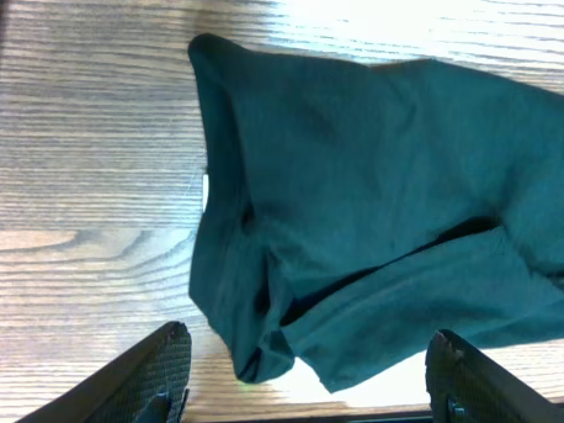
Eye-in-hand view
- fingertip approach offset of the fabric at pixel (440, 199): 0.155 m
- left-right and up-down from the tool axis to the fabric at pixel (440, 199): 0.080 m to the right; 0.036 m down
